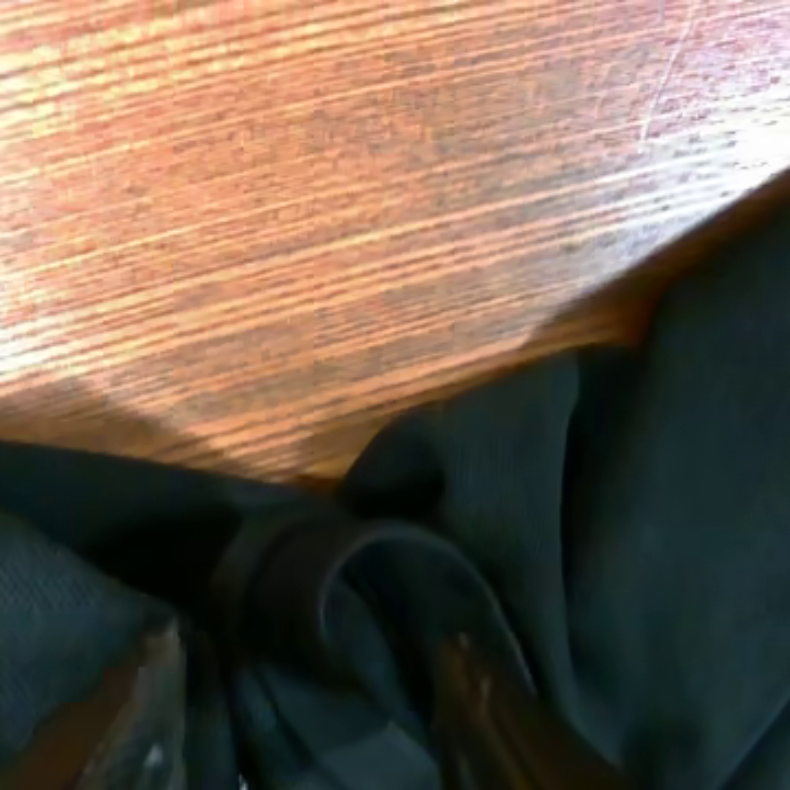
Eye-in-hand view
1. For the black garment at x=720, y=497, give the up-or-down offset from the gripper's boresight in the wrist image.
up: 0.4 centimetres
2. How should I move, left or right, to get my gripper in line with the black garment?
right
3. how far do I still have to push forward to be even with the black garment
about 2.9 centimetres
